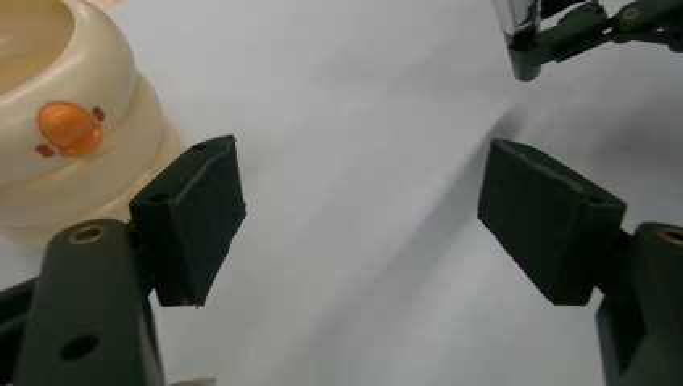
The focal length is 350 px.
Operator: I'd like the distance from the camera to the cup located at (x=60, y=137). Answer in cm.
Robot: 12.8 cm
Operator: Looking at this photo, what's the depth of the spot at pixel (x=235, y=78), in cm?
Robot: 27.1 cm
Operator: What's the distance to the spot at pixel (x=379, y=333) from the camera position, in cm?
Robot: 17.9 cm
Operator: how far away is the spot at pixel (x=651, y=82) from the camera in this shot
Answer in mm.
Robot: 287 mm
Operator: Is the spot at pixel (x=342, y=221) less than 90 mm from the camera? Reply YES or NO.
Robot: NO
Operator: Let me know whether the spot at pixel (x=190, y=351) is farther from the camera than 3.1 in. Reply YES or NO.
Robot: YES
